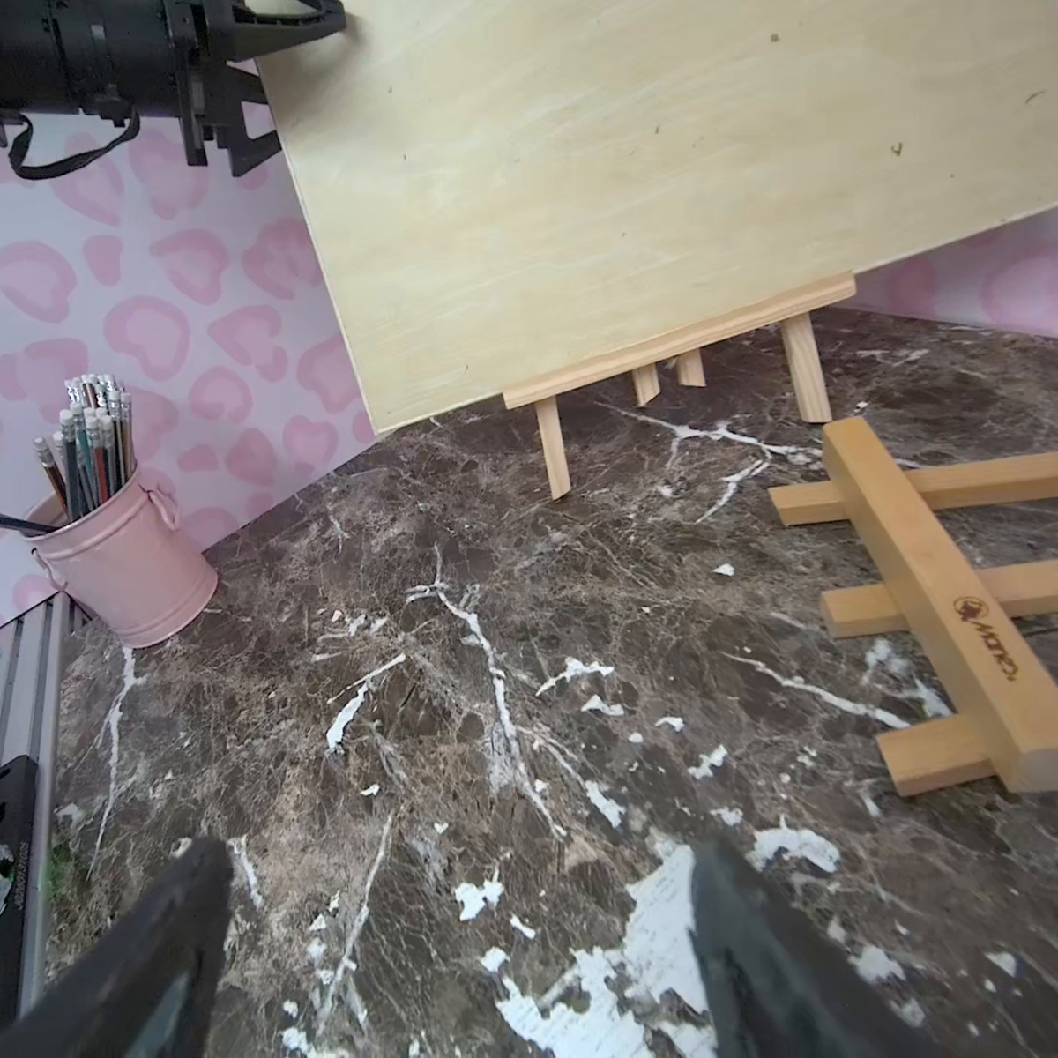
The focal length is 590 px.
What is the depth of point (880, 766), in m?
0.246
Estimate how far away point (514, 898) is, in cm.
25.5
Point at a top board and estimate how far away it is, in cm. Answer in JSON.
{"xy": [574, 174], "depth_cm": 37.3}
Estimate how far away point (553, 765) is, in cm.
29.3
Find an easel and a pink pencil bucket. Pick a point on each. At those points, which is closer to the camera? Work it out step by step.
Easel: at (1026, 725), depth ~ 19.9 cm
Pink pencil bucket: at (121, 560), depth ~ 44.1 cm
Comparison: 19.9 < 44.1
Answer: easel
